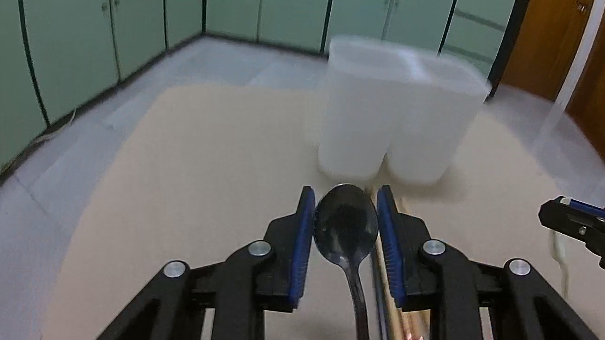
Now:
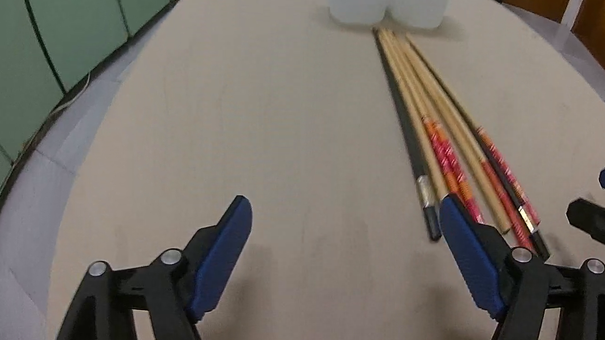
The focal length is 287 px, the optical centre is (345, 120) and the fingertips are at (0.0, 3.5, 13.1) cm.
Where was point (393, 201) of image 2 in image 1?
out of view
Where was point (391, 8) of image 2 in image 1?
[389, 155]
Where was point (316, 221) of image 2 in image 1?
out of view
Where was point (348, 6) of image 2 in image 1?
[340, 158]
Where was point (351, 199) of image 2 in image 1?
out of view
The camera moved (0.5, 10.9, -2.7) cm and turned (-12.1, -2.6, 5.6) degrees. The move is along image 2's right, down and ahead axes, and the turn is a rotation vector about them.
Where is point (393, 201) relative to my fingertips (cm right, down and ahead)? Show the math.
Same point in image 1: out of view, so can't triangulate
Depth ≈ 16.4 cm
Right of the camera ≈ 2.9 cm
Down from the camera ≈ 4.8 cm
From the fingertips = (right, down, depth) - fingertips = (2.9, 4.8, 16.4) - (0.0, 3.5, 13.1) = (2.9, 1.3, 3.3) cm
Between the fingers? no
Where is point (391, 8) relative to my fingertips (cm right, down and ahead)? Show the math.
Same point in image 1: (389, 155)
Lens distortion: too large to triangulate
Depth ≈ 32.6 cm
Right of the camera ≈ 5.6 cm
Down from the camera ≈ -13.6 cm
From the fingertips = (right, down, depth) - fingertips = (5.6, -13.6, 32.6) - (0.0, 3.5, 13.1) = (5.6, -17.1, 19.5) cm
Between the fingers? no
